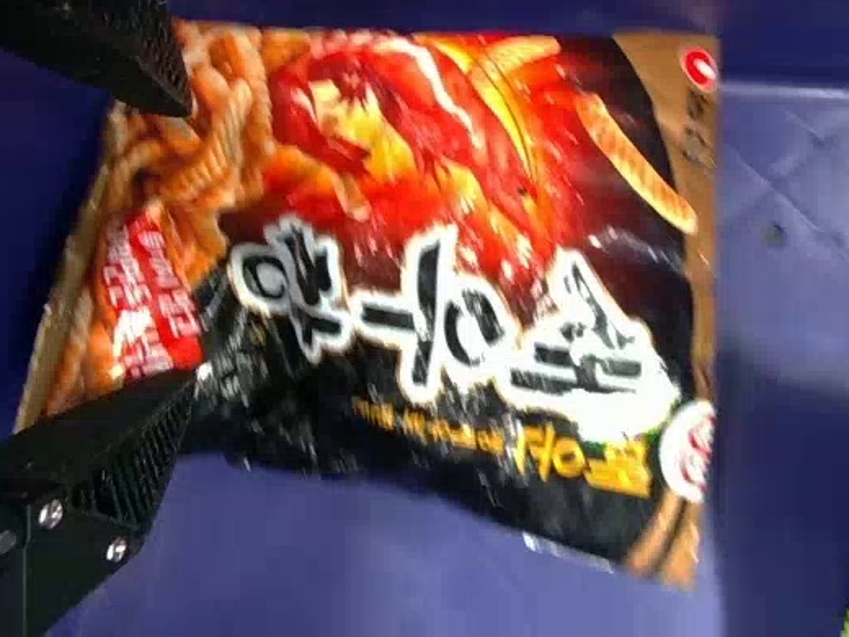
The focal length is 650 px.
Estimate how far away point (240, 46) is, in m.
0.206
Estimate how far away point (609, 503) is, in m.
0.176
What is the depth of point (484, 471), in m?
0.181
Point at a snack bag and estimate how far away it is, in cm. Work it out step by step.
Location: (420, 252)
Endpoints: (103, 167), (712, 316)
Span in the image = √((712 - 103)² + (316 - 167)²) = 627 px
Real span ≈ 19.0 cm
Distance from the camera = focal length × real span / span in the image = 650 × 19.0 / 627 = 19.7 cm
